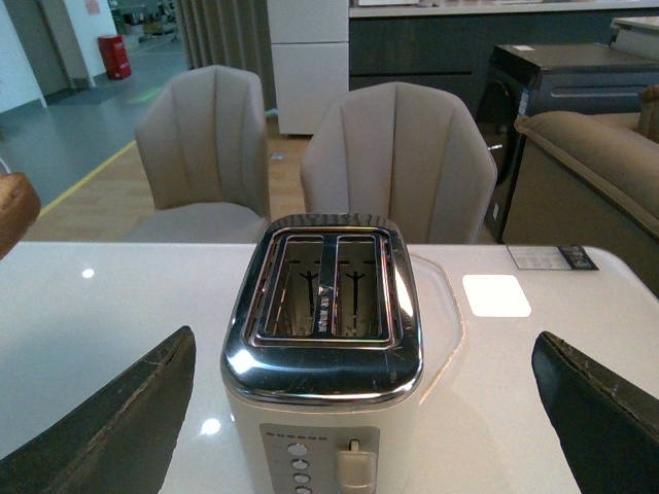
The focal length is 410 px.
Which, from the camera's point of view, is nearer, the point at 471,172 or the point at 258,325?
the point at 258,325

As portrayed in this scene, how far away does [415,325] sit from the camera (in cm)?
32.0

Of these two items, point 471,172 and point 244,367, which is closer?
point 244,367

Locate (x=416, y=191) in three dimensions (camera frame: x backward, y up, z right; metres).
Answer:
(-1.135, 0.165, 0.241)

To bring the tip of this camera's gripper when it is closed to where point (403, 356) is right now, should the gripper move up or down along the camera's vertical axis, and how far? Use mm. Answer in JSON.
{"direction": "down", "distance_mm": 53}

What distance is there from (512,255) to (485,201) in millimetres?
352

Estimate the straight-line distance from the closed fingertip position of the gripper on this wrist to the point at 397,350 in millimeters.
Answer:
206

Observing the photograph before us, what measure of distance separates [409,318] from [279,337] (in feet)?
0.339

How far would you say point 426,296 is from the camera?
25.11 inches

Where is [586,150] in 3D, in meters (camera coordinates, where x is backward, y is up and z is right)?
(-1.305, 0.324, 0.826)

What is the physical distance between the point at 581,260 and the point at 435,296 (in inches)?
11.24

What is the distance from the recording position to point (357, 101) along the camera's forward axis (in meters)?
1.075

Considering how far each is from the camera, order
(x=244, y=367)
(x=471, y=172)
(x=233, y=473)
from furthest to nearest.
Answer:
1. (x=471, y=172)
2. (x=233, y=473)
3. (x=244, y=367)

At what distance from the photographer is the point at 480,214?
1.058 meters

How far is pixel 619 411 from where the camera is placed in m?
0.073

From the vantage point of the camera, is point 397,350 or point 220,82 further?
point 220,82

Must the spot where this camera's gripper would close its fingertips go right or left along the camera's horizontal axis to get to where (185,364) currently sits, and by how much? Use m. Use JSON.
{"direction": "left", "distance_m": 0.040}

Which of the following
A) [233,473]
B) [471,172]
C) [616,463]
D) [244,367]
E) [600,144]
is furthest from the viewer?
[600,144]

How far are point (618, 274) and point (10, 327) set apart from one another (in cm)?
96.1

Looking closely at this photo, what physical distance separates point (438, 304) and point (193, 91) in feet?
3.763

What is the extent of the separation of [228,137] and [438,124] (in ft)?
2.339

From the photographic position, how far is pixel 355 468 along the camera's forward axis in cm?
29.7

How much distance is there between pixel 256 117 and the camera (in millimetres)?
1321

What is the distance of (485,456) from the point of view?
1.396 feet

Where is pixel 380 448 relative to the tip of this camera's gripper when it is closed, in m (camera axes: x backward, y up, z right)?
(-0.193, -0.119, 0.029)

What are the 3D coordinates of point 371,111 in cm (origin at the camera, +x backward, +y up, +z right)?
(-107.2, 36.6, 11.0)

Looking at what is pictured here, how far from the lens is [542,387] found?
3.80 inches
